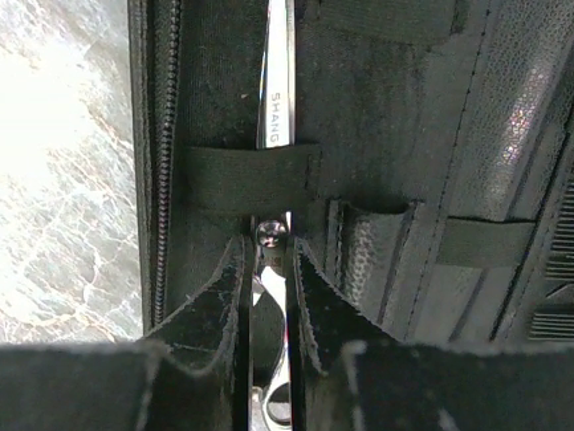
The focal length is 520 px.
Query: Where along the depth axis is point <290, 234>, counting from the camera?
Result: Approx. 14.6 cm.
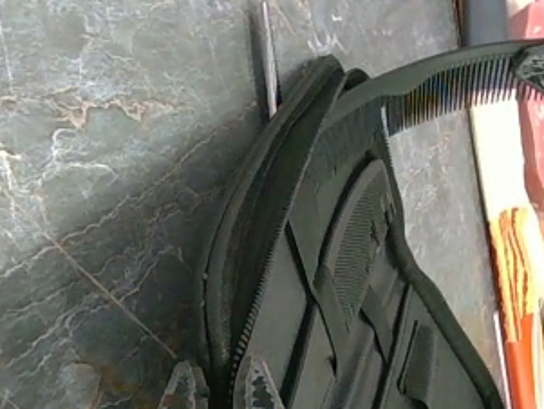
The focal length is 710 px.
Query: Where along the depth axis is point <510, 53>, counting from the camera?
Result: Approx. 32.2 cm.
